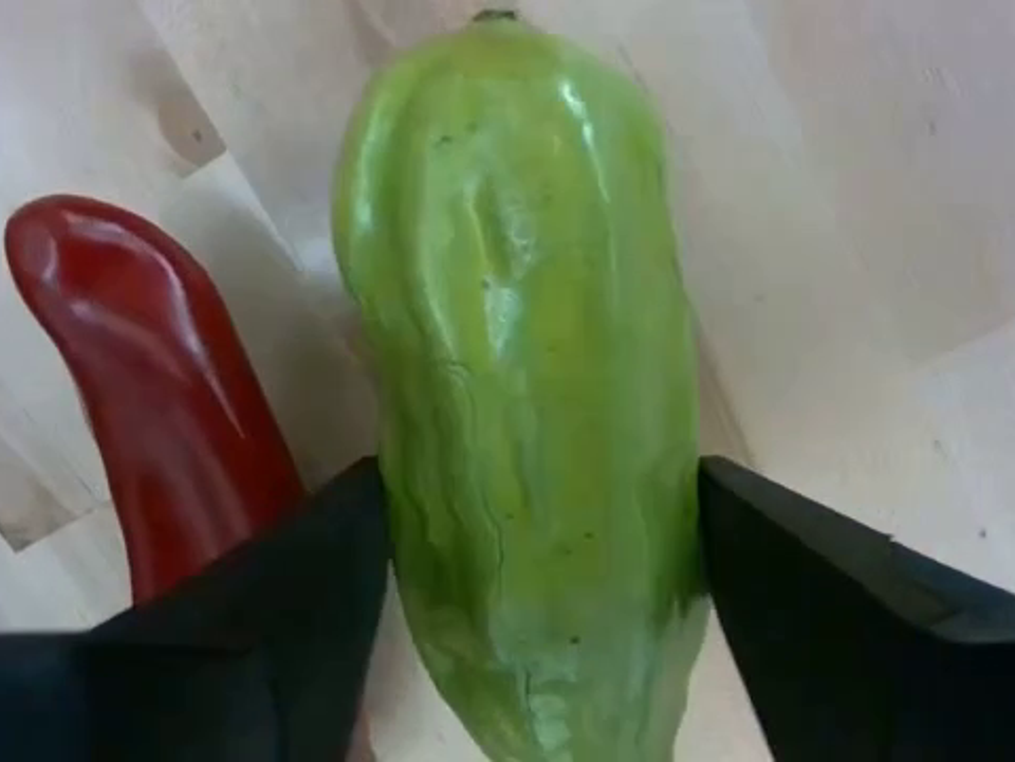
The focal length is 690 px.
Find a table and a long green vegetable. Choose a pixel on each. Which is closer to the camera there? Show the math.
Table: at (1005, 252), depth ≈ 11.8 cm
Long green vegetable: at (519, 318), depth ≈ 8.2 cm
Depths: 8.2 < 11.8
Closer to the camera: long green vegetable
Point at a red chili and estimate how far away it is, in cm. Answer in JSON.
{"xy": [138, 403], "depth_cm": 9.9}
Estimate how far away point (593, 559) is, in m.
0.09
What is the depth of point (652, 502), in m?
0.09
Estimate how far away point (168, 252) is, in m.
0.10
